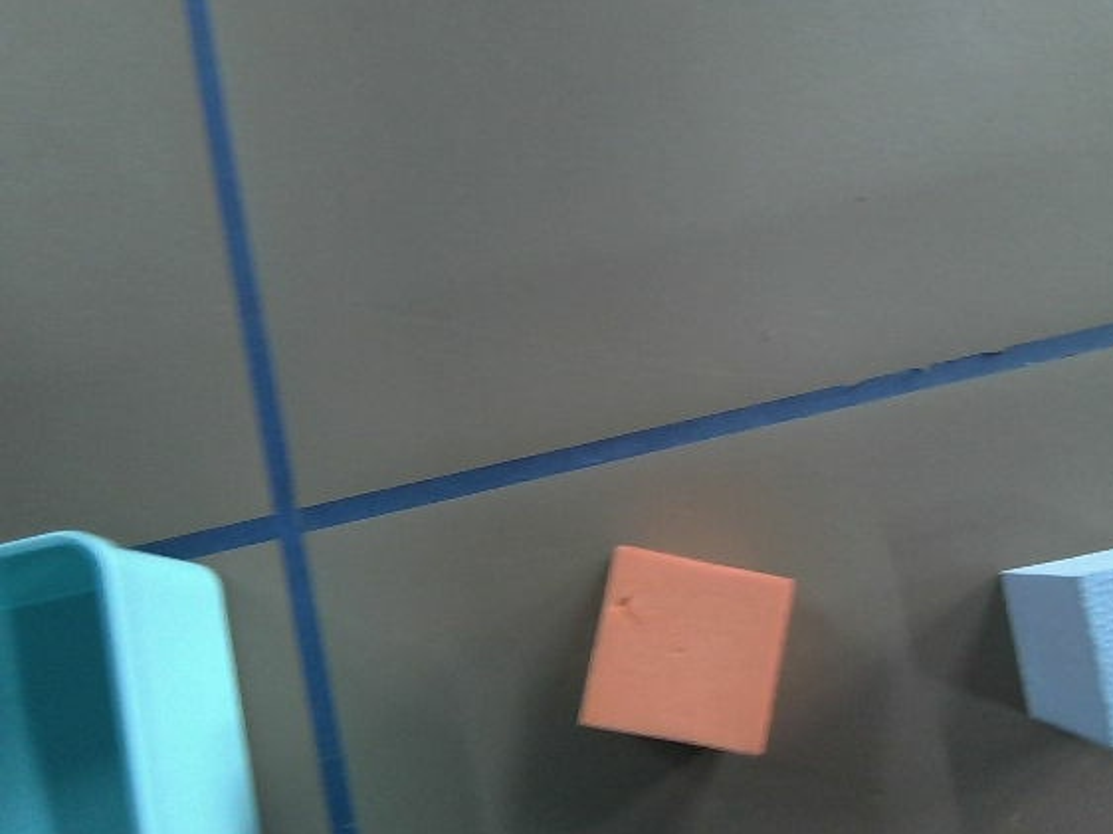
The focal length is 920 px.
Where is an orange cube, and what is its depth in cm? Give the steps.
Location: (688, 646)
Opposite edges: (597, 633), (779, 670)
Span in pixels = sqrt((779 - 597)**2 + (670 - 633)**2) = 186 px
Actual span ~ 6.4 cm
Distance = focal length * actual span / span in pixels = 920 * 6.4 / 186 = 31.7 cm
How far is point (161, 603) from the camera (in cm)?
29.8
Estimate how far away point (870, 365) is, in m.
0.388
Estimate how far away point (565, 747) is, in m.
0.366
